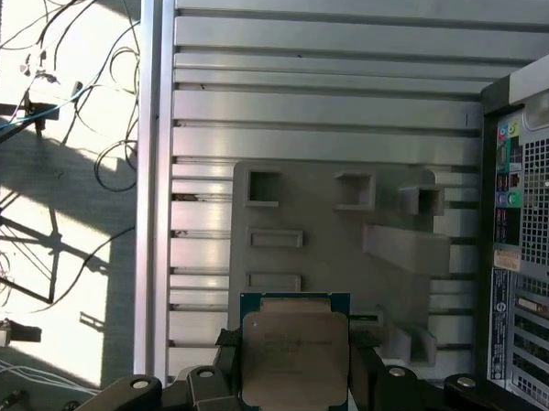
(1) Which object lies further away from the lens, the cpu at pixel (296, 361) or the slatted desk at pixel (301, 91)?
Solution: slatted desk
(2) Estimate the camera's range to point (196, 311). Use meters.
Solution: 0.391
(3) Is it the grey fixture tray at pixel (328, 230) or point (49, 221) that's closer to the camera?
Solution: grey fixture tray at pixel (328, 230)
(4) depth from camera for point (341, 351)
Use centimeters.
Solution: 13.9
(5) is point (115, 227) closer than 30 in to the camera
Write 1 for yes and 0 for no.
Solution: 0
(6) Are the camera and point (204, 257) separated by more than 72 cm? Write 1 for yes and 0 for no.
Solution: 0
